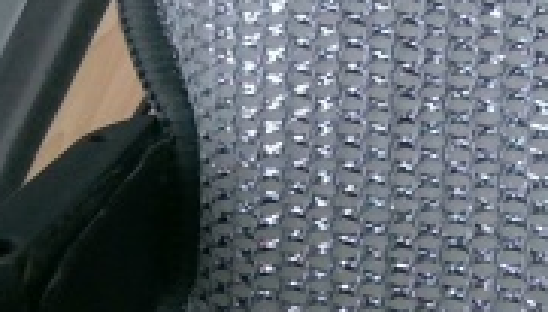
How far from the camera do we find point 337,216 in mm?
80

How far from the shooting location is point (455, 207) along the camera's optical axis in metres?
0.08

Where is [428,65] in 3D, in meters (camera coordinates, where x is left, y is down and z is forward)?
(-0.019, -0.011, 0.078)

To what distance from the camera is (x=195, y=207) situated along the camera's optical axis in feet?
0.28

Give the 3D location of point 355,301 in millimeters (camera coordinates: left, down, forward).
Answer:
(-10, 17, 80)

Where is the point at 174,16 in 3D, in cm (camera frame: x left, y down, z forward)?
(1.2, -1.7, 8.4)

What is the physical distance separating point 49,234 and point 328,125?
3.2 cm

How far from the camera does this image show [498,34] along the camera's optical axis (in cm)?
7.6

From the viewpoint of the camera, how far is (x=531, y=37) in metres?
0.07

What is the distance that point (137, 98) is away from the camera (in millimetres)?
384

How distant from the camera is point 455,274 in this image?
0.256ft

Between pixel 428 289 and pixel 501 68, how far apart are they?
0.03m

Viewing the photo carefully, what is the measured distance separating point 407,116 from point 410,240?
15 mm

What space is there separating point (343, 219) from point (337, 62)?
0.062 ft

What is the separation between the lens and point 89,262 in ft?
0.23

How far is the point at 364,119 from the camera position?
0.08 metres
